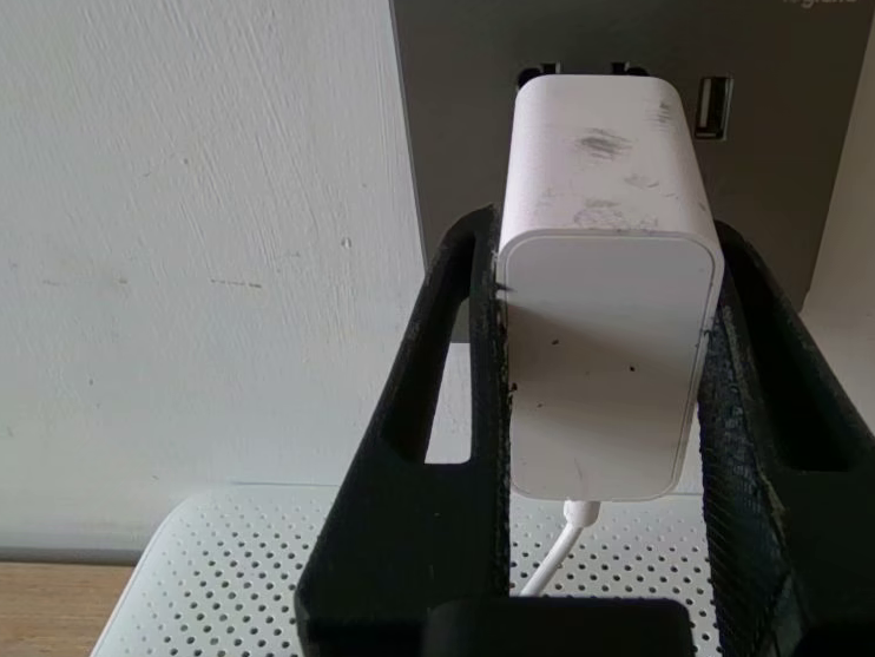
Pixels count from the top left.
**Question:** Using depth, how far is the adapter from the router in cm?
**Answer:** 15 centimeters

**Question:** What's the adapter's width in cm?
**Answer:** 3 centimeters

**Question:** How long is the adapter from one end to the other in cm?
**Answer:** 7 centimeters

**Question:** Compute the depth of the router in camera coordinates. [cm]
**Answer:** 20 centimeters

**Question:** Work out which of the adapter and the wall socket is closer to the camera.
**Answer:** the adapter

